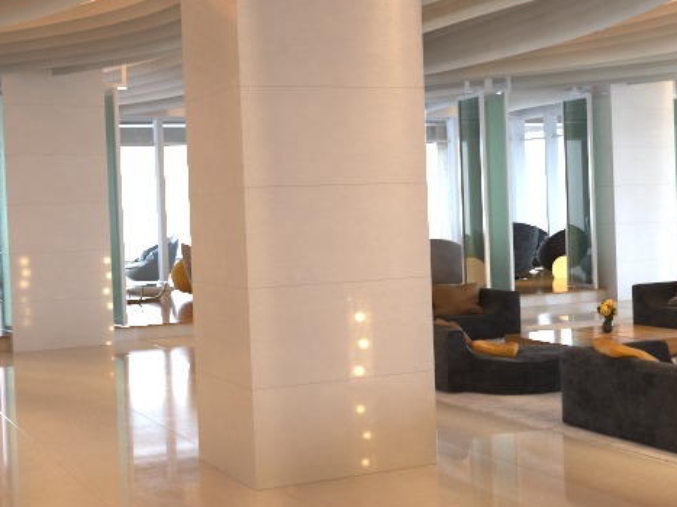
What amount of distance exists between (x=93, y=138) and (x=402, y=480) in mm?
10260

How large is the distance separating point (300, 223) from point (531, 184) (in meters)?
20.4

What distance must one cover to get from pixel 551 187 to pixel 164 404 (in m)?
16.5

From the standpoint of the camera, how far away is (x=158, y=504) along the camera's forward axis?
7925 mm

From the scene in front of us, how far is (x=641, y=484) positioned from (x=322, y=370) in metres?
2.13

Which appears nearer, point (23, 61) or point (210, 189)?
point (210, 189)

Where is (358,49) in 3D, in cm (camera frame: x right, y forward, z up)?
(13, 832, 131)

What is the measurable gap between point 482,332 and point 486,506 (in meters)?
8.33

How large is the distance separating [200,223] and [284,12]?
65.3 inches

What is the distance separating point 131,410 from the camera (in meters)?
11.7

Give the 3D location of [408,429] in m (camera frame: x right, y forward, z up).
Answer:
(0.46, 8.50, -1.16)

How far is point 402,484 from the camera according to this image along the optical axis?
26.4ft

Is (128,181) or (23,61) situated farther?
(128,181)

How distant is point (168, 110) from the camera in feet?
82.0

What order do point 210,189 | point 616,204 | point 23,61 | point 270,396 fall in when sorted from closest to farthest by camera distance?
point 270,396, point 210,189, point 23,61, point 616,204

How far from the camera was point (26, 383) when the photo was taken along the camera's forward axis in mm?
13970

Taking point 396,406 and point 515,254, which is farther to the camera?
point 515,254

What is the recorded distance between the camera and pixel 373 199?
838 cm

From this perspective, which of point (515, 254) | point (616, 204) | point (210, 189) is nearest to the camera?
point (210, 189)

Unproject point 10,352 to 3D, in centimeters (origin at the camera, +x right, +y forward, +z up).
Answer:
(-409, 1708, -125)

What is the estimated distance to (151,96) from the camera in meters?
21.2

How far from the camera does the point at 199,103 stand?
8.86 meters

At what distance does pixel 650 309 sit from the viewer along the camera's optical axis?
51.4ft
